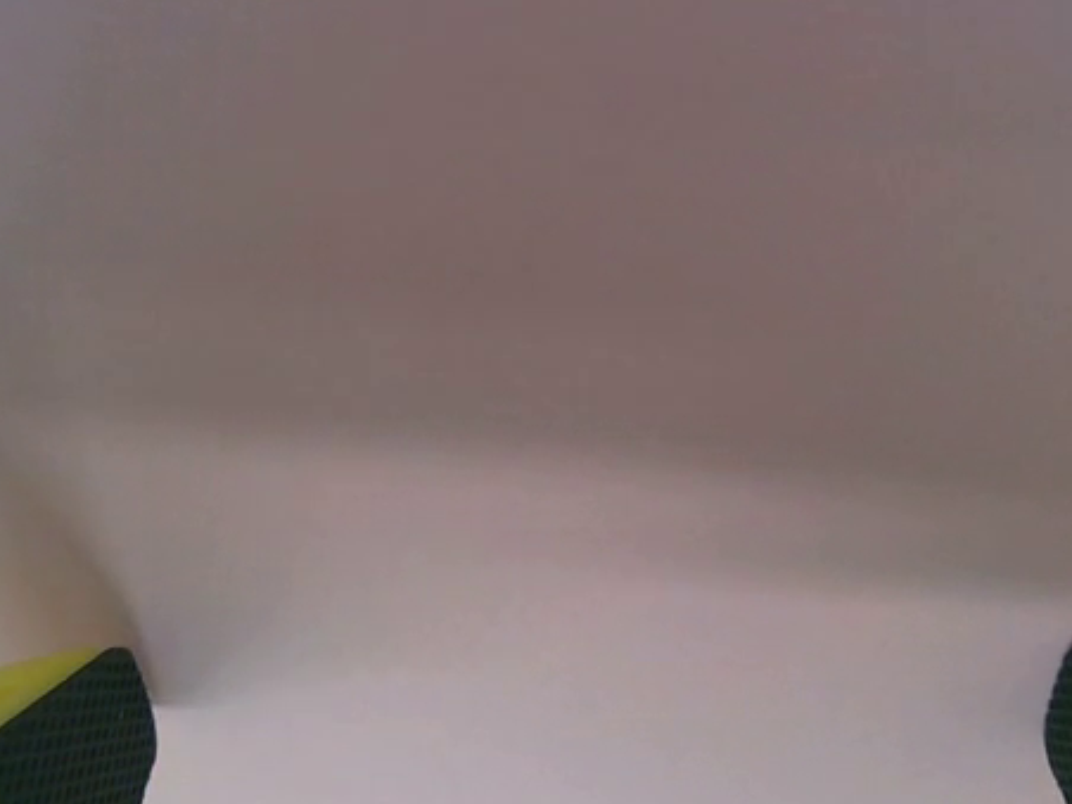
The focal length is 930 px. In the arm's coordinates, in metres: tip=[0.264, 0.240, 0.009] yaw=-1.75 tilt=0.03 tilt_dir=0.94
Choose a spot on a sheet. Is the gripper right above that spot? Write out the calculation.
Sheet: at (598, 243)
Going straight down, the gripper lands at: (601, 691)
Error right in the picture ≈ 0.000 m
Error up in the picture ≈ 0.048 m
Picture right, in the arm's axes = (cos(yaw), sin(yaw)) = (cos(-1.75), sin(-1.75)) = (-0.178, -0.984)
Picture up, in the arm's axes = (-sin(yaw), cos(yaw)) = (0.984, -0.178)
Move = error right × picture right + error up × picture up = 0.000 × (-0.178, -0.984) + 0.048 × (0.984, -0.178) = (0.047, -0.009) m
New position = tip + move = (0.264, 0.240) + (0.047, -0.009) = (0.311, 0.231) m
Length of the move = √(0.047² + (-0.009)²) = 0.048 m
Lined up (within 0.02 m)? 0.048 ≥ 0.02, so no
